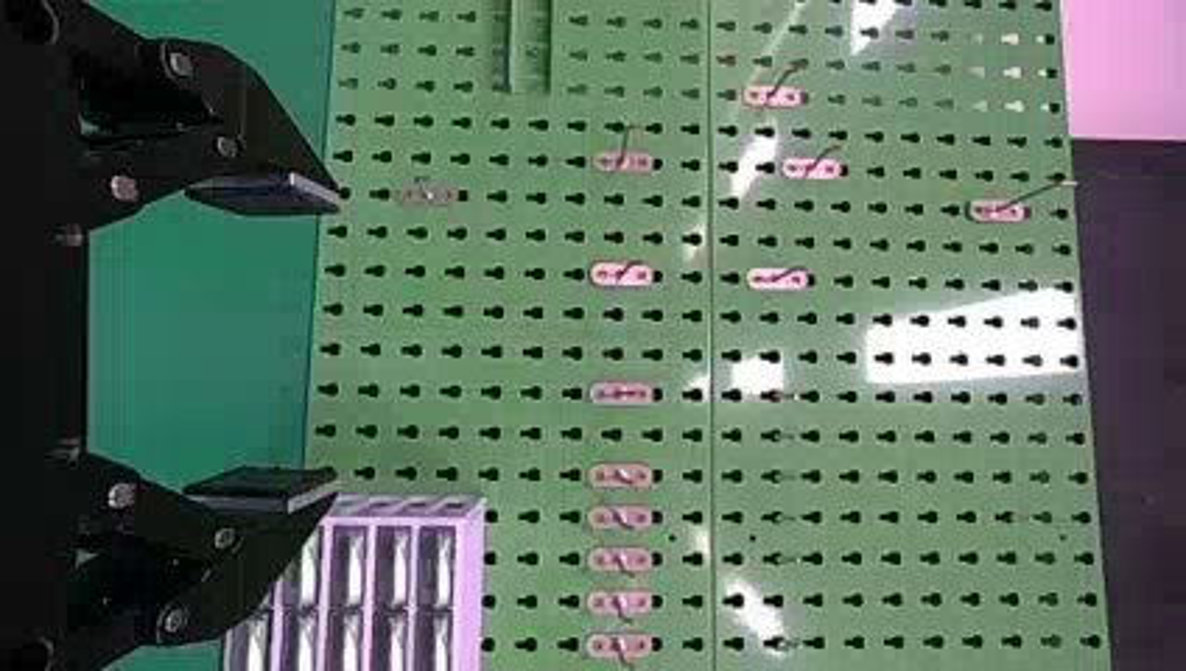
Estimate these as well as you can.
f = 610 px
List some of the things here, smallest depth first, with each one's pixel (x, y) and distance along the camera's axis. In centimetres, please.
1. purple plastic storage rack: [384, 582]; 56.8 cm
2. pink pegboard hook: [627, 605]; 72.1 cm
3. pink pegboard hook: [602, 560]; 72.5 cm
4. pink pegboard hook: [602, 518]; 73.2 cm
5. pink pegboard hook: [605, 476]; 73.8 cm
6. pink pegboard hook: [599, 392]; 75.0 cm
7. green metal pegboard: [725, 350]; 76.1 cm
8. pink pegboard hook: [625, 272]; 76.6 cm
9. pink pegboard hook: [759, 278]; 77.5 cm
10. pink pegboard hook: [633, 160]; 78.6 cm
11. pink pegboard hook: [798, 166]; 79.4 cm
12. pink pegboard hook: [983, 211]; 79.6 cm
13. pink pegboard hook: [759, 96]; 80.4 cm

